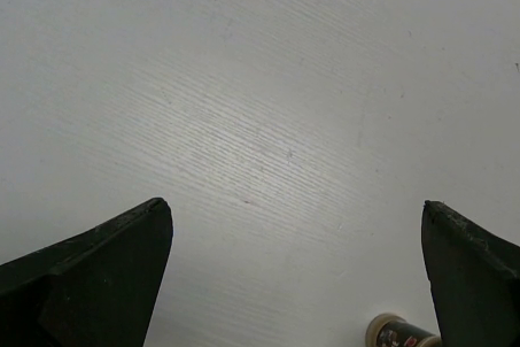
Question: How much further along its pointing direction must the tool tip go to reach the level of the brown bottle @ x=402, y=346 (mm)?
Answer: 21 millimetres.

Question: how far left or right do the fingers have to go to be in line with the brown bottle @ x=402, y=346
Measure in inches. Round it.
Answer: Right 3 inches.

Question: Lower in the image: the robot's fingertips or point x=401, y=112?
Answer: The robot's fingertips.

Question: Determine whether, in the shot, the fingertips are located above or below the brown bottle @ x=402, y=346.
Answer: Above.

